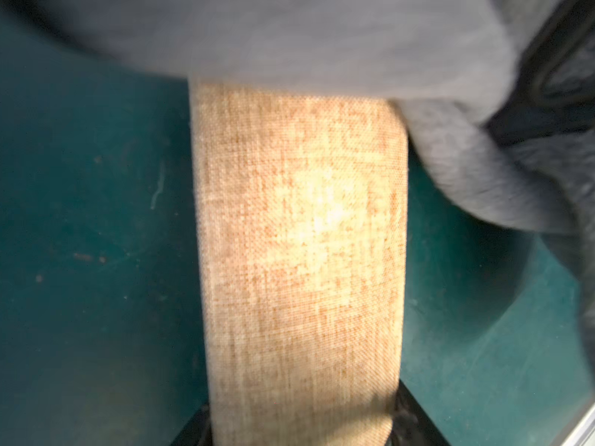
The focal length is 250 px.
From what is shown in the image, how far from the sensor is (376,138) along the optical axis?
0.064m

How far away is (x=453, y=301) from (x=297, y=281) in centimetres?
10.3

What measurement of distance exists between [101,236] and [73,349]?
3.6cm

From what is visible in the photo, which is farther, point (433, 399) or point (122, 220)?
point (433, 399)

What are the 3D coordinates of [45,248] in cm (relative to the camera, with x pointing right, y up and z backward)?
(-7.6, -0.7, -7.9)

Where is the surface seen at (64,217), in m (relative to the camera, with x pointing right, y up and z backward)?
(-0.071, 0.001, -0.080)

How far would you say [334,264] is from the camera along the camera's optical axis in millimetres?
68

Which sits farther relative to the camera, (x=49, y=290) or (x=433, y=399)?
(x=433, y=399)

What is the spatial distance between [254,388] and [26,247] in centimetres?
7.8

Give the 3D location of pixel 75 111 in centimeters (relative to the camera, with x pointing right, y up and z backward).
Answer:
(-6.5, 3.1, -7.7)

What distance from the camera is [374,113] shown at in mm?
63

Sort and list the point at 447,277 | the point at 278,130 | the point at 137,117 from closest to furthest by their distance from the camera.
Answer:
1. the point at 278,130
2. the point at 137,117
3. the point at 447,277

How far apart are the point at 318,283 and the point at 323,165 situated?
0.029 metres

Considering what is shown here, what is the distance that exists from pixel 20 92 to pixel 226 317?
83 millimetres

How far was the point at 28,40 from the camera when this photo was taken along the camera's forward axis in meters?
0.073

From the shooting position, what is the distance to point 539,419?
159 mm

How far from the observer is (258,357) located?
0.068 metres

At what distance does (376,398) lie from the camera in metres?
0.076

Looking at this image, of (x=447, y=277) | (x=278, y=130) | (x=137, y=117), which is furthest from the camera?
(x=447, y=277)

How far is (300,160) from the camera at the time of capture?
0.060 meters

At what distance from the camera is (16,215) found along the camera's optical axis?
7.7 centimetres

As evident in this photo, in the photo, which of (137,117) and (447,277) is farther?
(447,277)
